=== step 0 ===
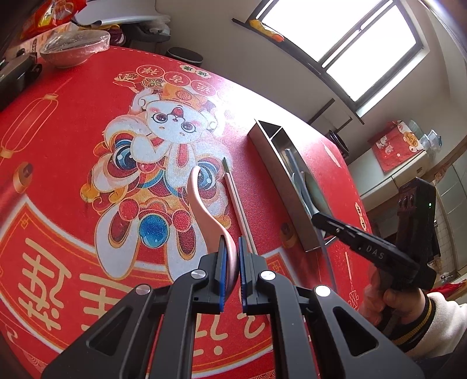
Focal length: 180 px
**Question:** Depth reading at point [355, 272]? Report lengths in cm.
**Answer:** 34

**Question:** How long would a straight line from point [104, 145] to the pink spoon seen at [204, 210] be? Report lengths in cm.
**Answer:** 18

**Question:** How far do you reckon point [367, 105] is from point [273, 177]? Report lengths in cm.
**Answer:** 185

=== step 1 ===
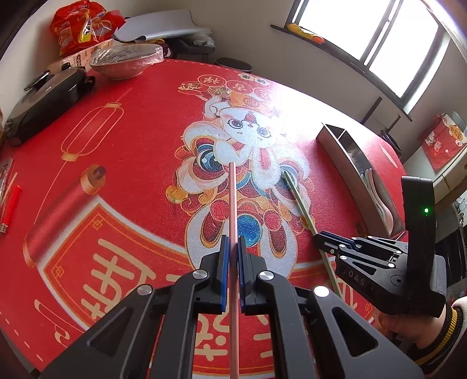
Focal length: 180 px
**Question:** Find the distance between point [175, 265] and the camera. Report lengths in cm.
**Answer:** 16

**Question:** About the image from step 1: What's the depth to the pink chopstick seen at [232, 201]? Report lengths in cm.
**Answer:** 15

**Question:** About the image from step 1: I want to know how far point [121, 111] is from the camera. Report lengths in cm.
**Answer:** 26

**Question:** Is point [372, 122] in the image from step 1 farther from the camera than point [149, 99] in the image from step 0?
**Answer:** Yep.

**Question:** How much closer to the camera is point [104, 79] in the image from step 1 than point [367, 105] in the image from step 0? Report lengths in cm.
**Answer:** 97

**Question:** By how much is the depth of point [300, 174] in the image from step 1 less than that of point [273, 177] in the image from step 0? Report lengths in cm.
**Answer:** 6

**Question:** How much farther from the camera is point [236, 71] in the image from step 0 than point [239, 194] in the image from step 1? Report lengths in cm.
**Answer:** 83

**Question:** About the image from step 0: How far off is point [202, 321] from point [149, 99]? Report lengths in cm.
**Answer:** 36

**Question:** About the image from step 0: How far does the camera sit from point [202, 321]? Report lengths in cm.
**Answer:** 16

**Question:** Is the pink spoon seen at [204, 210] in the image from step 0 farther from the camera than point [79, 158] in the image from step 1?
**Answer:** Nope.

